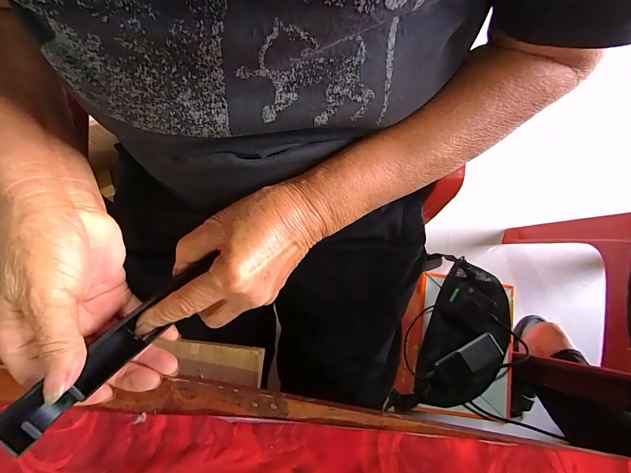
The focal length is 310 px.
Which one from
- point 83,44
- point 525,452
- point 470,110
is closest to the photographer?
point 83,44

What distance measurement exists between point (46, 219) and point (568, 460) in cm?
42.8

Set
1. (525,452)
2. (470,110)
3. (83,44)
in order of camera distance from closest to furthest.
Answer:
(83,44)
(470,110)
(525,452)

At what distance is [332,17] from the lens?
5.70 inches

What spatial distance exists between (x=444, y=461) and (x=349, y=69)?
0.309m

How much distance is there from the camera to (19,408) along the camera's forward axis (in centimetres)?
18.8

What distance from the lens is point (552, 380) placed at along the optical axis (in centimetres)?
59.4

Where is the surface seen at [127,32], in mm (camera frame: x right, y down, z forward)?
(-96, -104, 157)

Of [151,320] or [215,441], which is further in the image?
[215,441]

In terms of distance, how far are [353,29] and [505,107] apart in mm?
132

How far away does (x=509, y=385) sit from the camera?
1.997 ft

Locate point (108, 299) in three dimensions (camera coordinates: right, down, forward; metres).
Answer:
(-0.155, 0.047, 0.231)

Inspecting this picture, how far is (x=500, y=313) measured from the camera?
0.628 meters

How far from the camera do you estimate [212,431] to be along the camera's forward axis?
0.264 m

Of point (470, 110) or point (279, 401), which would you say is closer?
point (470, 110)

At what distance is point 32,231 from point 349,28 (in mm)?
207

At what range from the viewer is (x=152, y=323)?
0.725 feet

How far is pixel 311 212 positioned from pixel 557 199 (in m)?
1.671

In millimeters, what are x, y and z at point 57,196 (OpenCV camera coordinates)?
(-166, -26, 199)

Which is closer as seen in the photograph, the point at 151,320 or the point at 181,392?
the point at 151,320

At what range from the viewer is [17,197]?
0.611 ft

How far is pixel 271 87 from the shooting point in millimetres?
186

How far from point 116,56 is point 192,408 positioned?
0.893 ft
